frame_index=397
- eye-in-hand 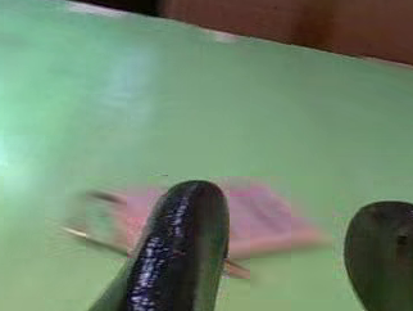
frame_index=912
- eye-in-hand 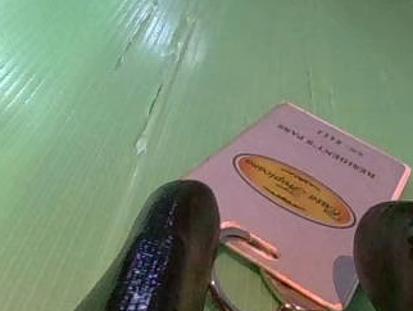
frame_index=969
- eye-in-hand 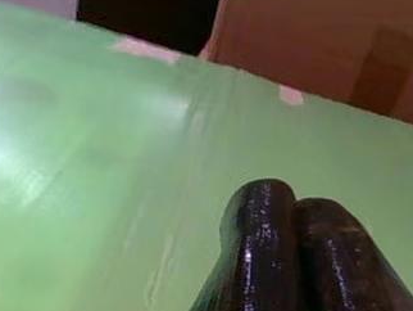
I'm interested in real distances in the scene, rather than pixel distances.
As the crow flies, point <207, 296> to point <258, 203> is 2.1 centimeters.
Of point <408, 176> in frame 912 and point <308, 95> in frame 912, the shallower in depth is point <408, 176> in frame 912.
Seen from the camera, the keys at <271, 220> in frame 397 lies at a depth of 23.2 centimeters.
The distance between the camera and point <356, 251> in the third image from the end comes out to 9.9 centimeters.
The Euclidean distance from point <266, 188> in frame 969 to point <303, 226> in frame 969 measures 1.6 centimeters.
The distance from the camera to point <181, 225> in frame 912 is 8.7 centimeters.
